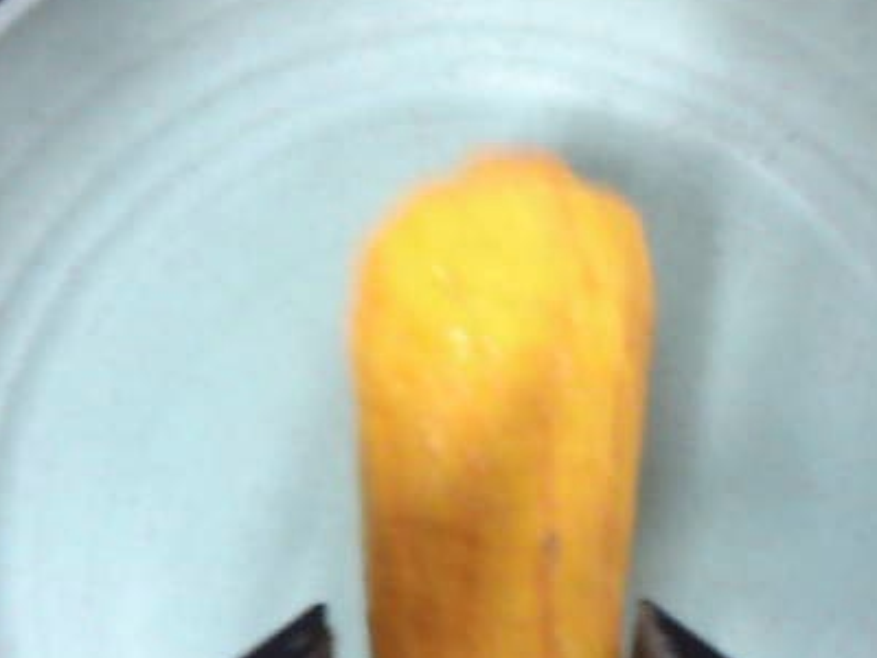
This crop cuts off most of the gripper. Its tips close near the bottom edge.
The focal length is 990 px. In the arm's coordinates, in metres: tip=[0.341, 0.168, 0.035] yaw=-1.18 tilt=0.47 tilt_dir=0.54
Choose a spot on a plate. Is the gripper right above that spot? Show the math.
Plate: pixel (64, 430)
Where the gripper would land: (483, 628)
Offset right in the image ≈ -0.068 m
Offset up in the image ≈ 0.028 m
Image right, in the arm's axes = (cos(yaw), sin(yaw)) = (cos(-1.18), sin(-1.18)) = (0.381, -0.925)
Image up, in the arm's axes = (-sin(yaw), cos(yaw)) = (0.925, 0.381)
Move = offset right · image right + offset up · image up = -0.068 · (0.381, -0.925) + 0.028 · (0.925, 0.381) = (0.000, 0.074) m
Goal = tip + move = (0.341, 0.168) + (0.000, 0.074) = (0.341, 0.242) m
Distance to move = √(0.000² + 0.074²) = 0.074 m
Lined up (within 0.02 m)? 0.074 ≥ 0.02, so no
